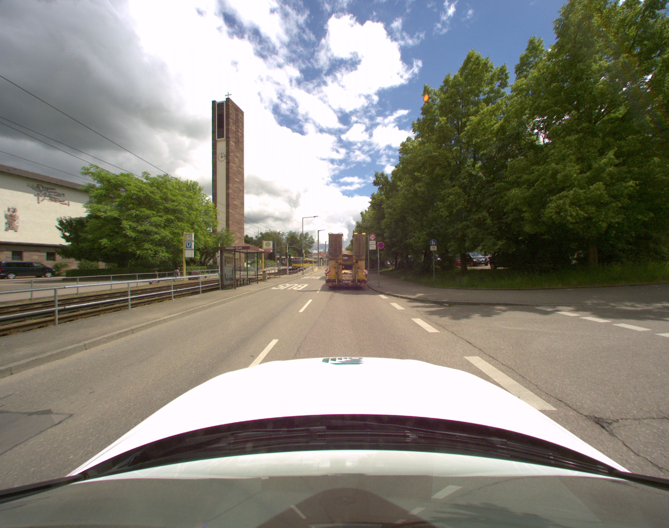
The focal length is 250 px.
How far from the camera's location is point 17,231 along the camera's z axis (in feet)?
115

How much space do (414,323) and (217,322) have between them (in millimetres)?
5221

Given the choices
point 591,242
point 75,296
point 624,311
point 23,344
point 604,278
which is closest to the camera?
point 23,344

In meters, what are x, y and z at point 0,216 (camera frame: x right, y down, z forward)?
(-45.39, -6.12, 33.52)

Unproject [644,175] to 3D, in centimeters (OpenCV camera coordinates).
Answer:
(1074, -303, 881)

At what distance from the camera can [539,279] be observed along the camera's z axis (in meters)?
11.5

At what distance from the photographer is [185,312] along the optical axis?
24.8 feet

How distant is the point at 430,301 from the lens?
33.5 feet

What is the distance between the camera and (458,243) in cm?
1350

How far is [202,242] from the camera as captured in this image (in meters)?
32.5

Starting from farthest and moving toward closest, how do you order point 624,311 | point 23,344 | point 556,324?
point 624,311, point 556,324, point 23,344

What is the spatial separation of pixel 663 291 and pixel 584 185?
3.89 metres

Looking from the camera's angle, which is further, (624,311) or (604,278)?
(604,278)

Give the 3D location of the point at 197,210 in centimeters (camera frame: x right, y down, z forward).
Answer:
(-1830, -663, 3240)

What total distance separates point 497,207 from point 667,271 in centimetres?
652

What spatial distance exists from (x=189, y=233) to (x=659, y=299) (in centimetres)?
2828

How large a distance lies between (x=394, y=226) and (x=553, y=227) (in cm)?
926

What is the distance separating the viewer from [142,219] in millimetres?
25235

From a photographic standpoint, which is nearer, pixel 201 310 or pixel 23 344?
pixel 23 344

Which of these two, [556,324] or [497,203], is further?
[497,203]

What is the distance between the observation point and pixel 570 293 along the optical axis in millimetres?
8988

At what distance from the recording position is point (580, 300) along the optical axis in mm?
7724

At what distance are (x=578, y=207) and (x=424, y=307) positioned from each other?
19.1ft
